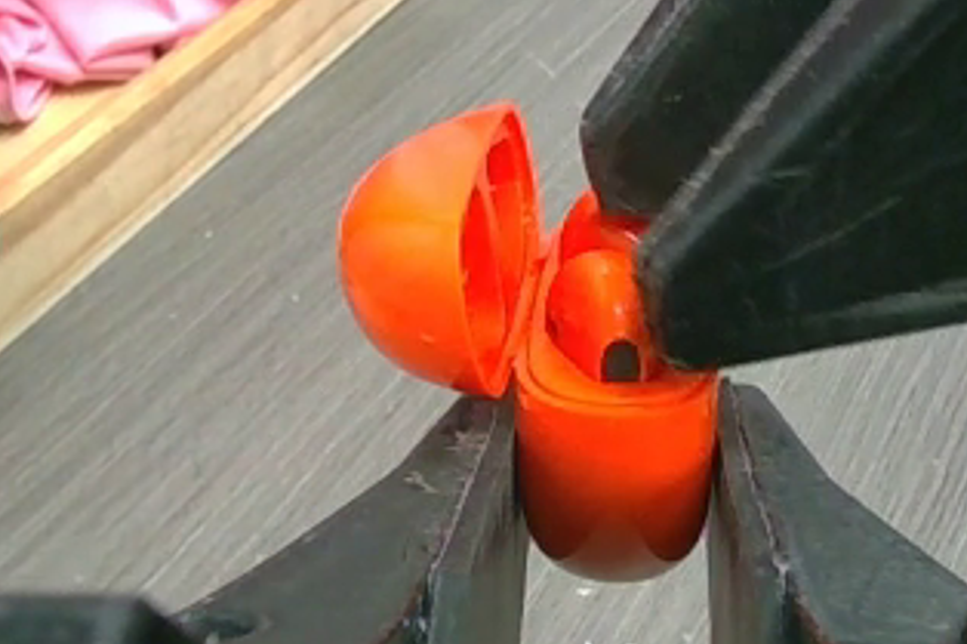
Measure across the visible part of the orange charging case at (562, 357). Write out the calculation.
Physical size: about 4.9 cm
Edges: (395, 152), (701, 527)
Size in the image = sqrt((701 - 395)^2 + (527 - 152)^2) = 484 px
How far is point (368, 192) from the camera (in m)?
0.12
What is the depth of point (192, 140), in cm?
51.6
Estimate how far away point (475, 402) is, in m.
0.13
